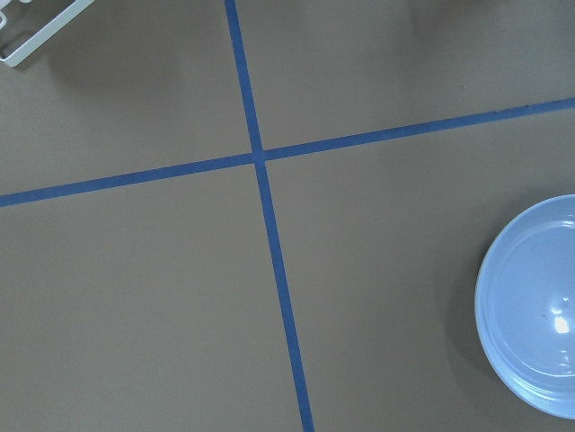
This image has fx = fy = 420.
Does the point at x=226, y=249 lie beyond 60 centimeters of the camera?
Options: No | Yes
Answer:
No
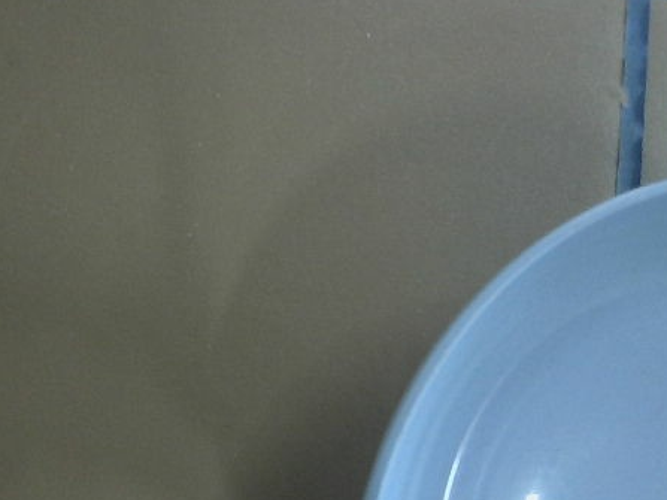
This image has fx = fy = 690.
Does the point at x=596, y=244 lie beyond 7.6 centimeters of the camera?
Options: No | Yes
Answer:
Yes
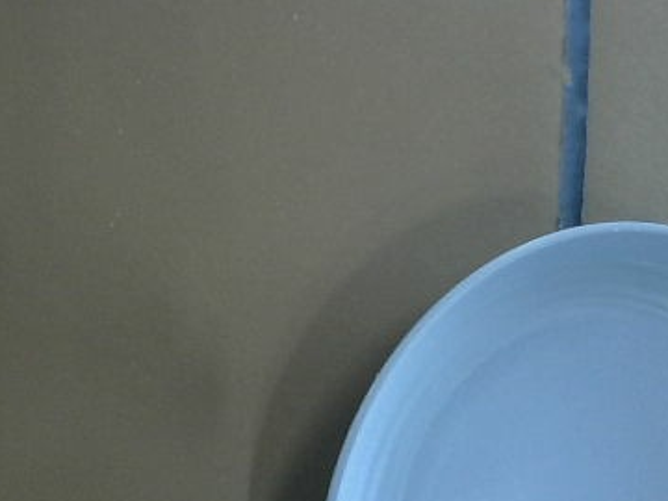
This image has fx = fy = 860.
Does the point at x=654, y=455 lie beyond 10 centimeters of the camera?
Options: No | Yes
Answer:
Yes
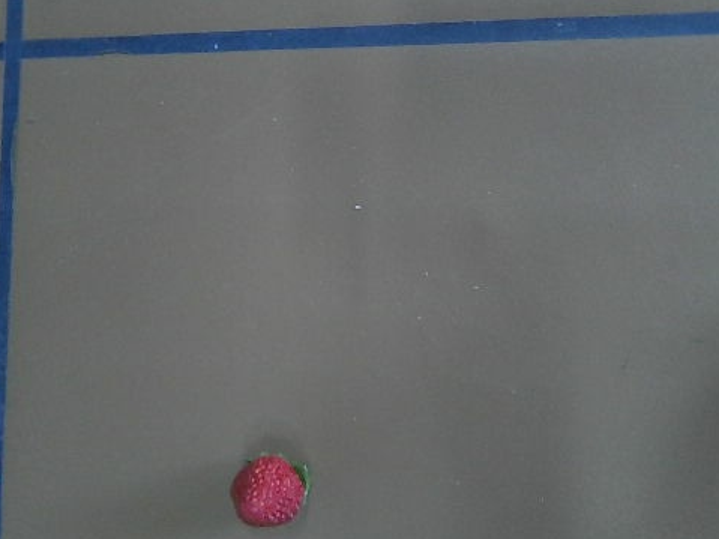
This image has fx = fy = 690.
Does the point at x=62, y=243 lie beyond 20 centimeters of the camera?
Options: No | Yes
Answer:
Yes
